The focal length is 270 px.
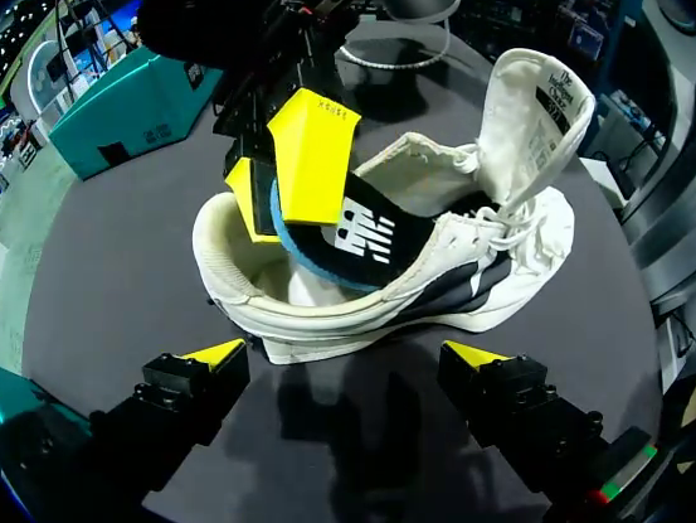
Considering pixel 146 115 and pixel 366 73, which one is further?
pixel 366 73

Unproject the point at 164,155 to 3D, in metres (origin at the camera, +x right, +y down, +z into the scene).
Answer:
(-0.276, -0.153, 0.304)

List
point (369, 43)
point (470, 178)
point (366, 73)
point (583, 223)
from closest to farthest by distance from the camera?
1. point (470, 178)
2. point (583, 223)
3. point (366, 73)
4. point (369, 43)

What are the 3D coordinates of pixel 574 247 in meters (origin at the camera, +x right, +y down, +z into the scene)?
(0.243, -0.012, 0.209)

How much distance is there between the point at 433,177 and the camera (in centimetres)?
13.6

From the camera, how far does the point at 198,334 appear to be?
0.630 feet

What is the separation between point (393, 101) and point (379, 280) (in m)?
0.323

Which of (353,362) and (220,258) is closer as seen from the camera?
(220,258)

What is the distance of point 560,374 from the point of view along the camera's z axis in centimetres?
15.8

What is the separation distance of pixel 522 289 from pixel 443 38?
0.747 metres

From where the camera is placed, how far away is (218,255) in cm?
10.3

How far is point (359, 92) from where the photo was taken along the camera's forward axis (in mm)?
340

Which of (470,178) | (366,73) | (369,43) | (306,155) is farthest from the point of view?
(369,43)

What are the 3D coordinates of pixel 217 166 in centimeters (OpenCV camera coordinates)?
(-15.8, -11.1, 27.9)

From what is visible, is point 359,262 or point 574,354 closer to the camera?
point 359,262

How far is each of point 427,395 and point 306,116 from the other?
182 millimetres

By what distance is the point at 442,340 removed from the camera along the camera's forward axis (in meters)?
0.184

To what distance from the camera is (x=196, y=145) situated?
0.305 metres

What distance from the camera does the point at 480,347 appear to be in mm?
179

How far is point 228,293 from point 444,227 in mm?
94

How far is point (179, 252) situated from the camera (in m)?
0.228

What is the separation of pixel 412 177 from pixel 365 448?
0.178 m

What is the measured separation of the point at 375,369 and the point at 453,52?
2.207 ft
